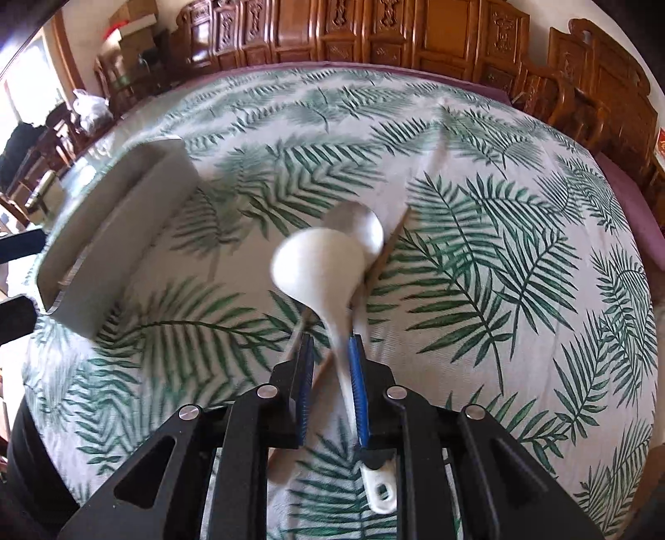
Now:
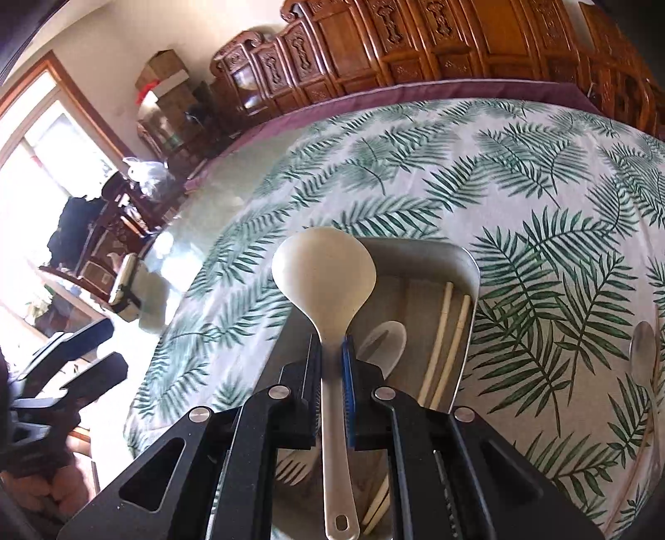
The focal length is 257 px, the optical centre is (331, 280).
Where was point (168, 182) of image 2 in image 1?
[105, 118]
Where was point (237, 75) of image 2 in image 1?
[196, 28]
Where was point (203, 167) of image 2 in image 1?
[137, 107]
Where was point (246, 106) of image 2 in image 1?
[193, 59]
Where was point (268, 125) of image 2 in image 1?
[204, 79]
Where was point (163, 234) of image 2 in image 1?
[81, 160]
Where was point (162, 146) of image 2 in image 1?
[110, 84]
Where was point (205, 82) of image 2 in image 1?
[168, 30]
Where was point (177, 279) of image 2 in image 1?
[75, 189]
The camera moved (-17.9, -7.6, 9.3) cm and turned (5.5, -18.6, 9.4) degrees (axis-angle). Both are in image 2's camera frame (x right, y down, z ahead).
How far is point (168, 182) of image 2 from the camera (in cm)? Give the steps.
Match in image 1: (105, 118)
Lens distortion: too large to triangulate
Depth ≈ 137.2 cm
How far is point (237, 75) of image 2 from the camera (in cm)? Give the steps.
Match in image 1: (196, 28)
Lens distortion: too large to triangulate
Depth ≈ 115.1 cm
